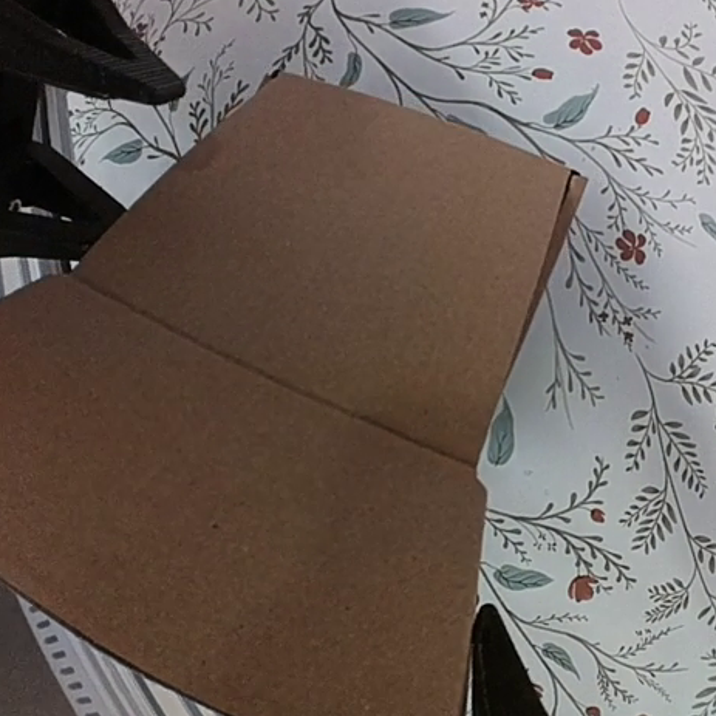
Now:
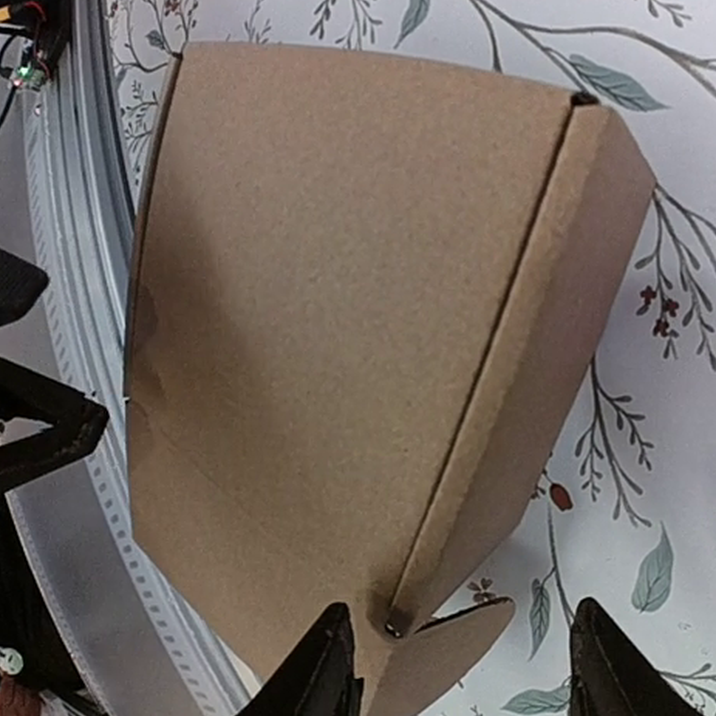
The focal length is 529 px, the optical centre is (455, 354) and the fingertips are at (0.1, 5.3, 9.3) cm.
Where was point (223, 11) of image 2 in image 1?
[190, 48]
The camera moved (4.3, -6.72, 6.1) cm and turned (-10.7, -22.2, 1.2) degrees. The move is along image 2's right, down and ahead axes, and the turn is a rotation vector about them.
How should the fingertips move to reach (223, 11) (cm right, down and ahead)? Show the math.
In image 1: (190, 48)
Lens distortion: too large to triangulate
Depth by eye ~ 18.6 cm
Right of the camera ~ -10.4 cm
Down from the camera ~ -15.3 cm
Offset = (right, down, depth) - fingertips = (-10.4, -15.3, 18.6) - (0.1, 5.3, 9.3) = (-10.5, -20.6, 9.3) cm
Is that point where the fingertips would close? no
